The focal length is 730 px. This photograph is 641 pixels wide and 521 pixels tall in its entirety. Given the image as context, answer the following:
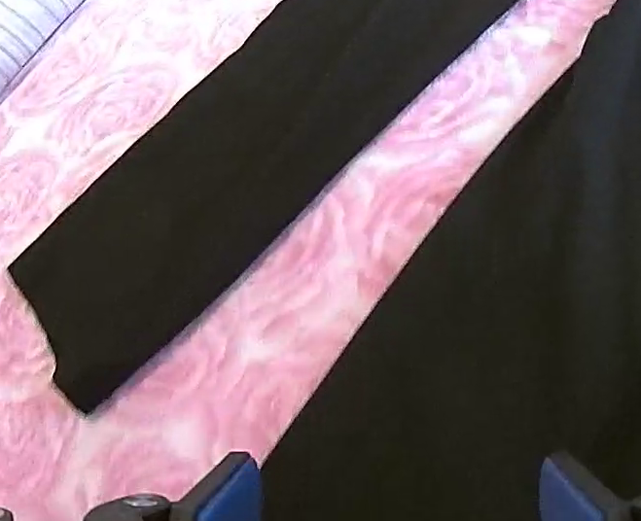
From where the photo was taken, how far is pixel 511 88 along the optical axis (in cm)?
47.9

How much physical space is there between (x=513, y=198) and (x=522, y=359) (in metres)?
0.106

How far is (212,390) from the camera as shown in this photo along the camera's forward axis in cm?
44.8

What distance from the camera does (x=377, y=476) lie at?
368 mm

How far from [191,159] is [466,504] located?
0.354 meters

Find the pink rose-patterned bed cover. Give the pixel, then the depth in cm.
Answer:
(108,95), 68.6 cm

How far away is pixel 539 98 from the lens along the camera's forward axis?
464 millimetres

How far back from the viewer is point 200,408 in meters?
0.444

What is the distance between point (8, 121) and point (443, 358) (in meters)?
0.584

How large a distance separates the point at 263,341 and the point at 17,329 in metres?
0.247

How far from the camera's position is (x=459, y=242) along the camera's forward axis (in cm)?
42.5

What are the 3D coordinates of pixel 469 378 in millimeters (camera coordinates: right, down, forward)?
(79, 63, 376)

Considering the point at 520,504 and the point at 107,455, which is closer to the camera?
the point at 520,504

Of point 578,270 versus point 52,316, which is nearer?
point 578,270

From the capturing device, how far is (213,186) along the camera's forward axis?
0.543 m

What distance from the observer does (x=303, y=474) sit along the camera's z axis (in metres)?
0.388

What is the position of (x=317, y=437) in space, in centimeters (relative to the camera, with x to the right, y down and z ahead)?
(-0.3, 9.9, 39.6)
